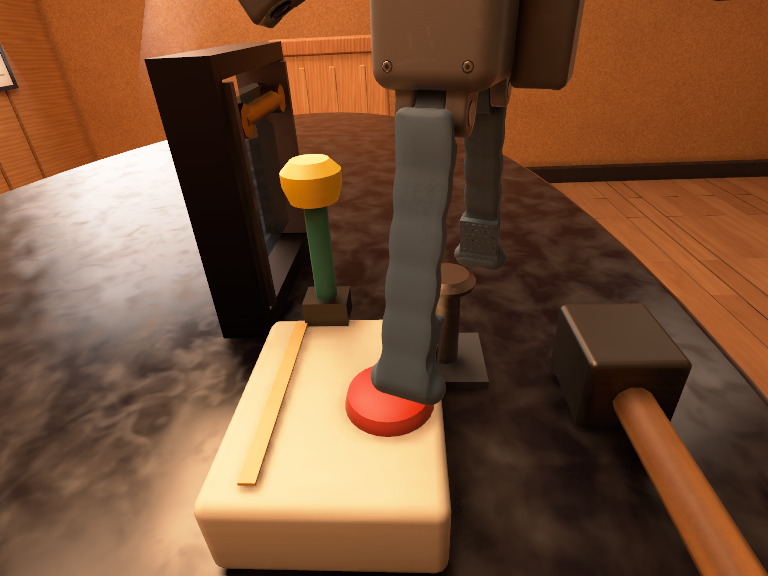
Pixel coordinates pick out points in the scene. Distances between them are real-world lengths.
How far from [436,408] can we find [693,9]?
3451mm

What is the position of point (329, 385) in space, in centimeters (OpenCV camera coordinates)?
(-3.8, 6.8, 31.7)

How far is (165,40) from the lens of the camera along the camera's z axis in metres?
2.896

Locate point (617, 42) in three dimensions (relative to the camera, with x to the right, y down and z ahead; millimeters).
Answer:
(1434, -1508, 2789)

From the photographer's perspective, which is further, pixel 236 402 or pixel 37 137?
pixel 37 137

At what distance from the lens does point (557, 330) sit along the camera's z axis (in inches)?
15.34

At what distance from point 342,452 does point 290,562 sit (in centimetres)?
6.7

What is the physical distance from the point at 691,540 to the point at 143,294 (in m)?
0.571

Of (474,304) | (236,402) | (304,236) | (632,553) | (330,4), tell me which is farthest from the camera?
(330,4)

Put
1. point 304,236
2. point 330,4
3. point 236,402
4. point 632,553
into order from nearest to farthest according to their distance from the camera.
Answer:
1. point 632,553
2. point 236,402
3. point 304,236
4. point 330,4

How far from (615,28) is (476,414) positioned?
10.508 feet

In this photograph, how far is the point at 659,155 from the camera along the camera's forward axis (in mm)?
3124

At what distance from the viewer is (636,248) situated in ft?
7.481

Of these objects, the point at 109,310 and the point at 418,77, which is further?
the point at 109,310

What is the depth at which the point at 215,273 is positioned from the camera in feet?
1.414

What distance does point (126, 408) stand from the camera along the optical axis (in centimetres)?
39.1

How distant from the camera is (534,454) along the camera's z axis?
1.086 feet

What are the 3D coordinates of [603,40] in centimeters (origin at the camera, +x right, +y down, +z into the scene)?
(134.7, -151.9, 278.7)

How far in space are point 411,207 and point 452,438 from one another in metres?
0.226

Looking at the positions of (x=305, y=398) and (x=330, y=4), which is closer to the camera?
(x=305, y=398)

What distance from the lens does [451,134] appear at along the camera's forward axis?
165 mm

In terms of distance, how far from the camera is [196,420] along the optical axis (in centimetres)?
37.5

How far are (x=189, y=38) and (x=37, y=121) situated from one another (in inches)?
42.06
